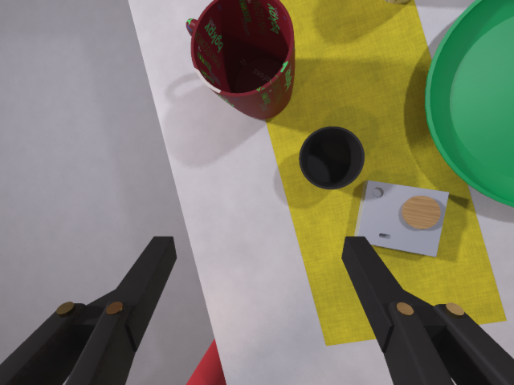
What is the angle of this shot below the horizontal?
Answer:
Roughly 78 degrees.
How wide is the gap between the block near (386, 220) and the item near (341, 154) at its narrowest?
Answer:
Roughly 2 cm.
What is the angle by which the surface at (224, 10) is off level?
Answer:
Roughly 89 degrees.
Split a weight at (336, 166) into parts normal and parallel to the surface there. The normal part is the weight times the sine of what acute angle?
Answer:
Roughly 90 degrees.
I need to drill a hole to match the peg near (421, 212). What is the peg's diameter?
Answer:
Roughly 4 cm.
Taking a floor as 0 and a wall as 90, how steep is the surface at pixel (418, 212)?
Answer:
Roughly 0 degrees.
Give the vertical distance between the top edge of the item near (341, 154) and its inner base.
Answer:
Roughly 5 cm.
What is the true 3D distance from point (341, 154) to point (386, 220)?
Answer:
Roughly 10 cm.
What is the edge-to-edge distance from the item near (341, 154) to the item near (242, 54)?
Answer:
Roughly 5 cm.
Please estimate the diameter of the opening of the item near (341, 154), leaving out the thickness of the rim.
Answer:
Roughly 7 cm.
